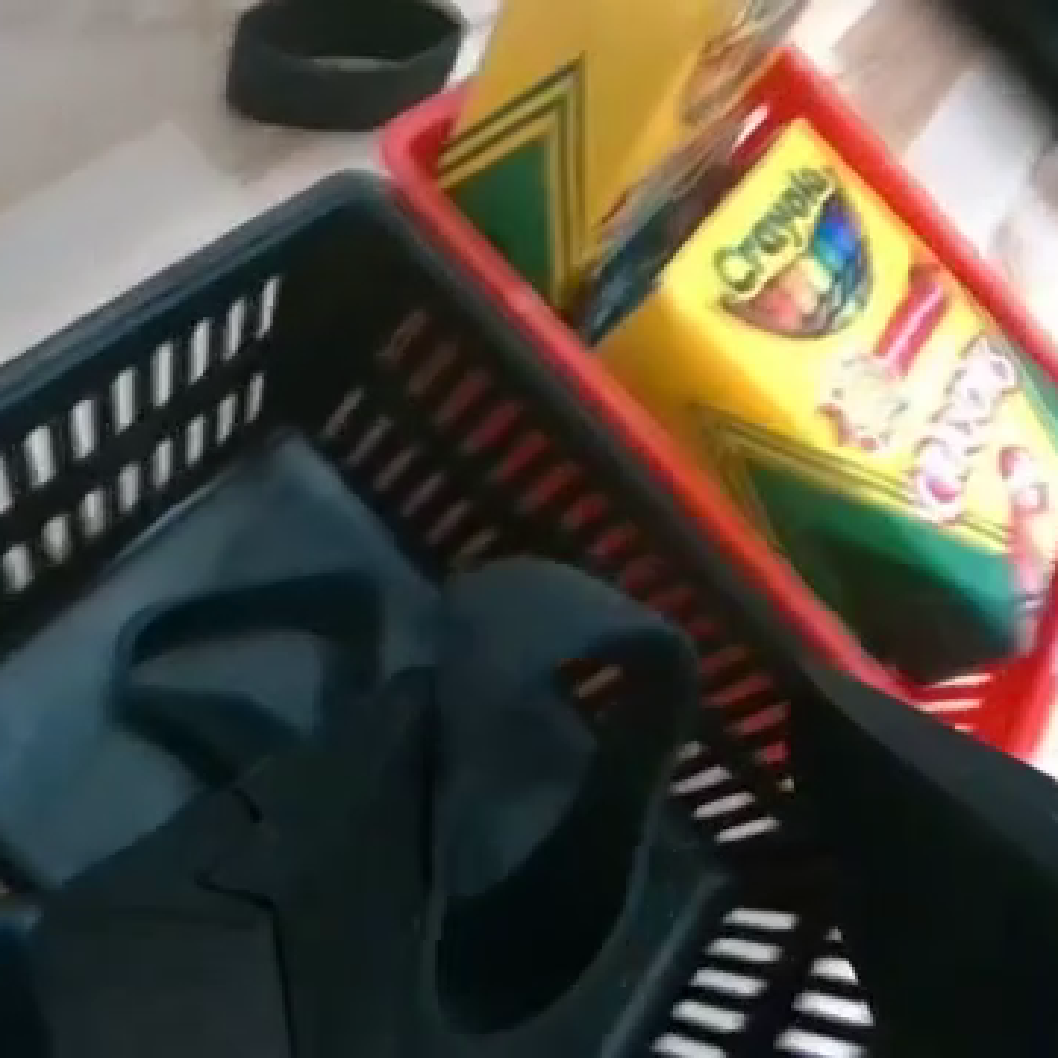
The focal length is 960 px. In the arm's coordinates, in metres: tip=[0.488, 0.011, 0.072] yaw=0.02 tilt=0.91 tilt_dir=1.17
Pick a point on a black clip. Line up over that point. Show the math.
Black clip: pixel (254, 653)
Going straight down, the gripper lands at: (398, 813)
Offset right in the image ≈ -0.031 m
Offset up in the image ≈ 0.025 m
Image right, in the arm's axes = (cos(yaw), sin(yaw)) = (cos(0.02), sin(0.02)) = (1.000, 0.020)
Image up, in the arm's axes = (-sin(yaw), cos(yaw)) = (-0.020, 1.000)
Move = offset right × image right + offset up × image up = -0.031 × (1.000, 0.020) + 0.025 × (-0.020, 1.000) = (-0.032, 0.024) m
Goal = tip + move = (0.488, 0.011) + (-0.032, 0.024) = (0.456, 0.035) m
Length of the move = √((-0.032)² + 0.024²) = 0.040 m
Lined up to begin with (within 0.02 m)? 0.040 ≥ 0.02, so no
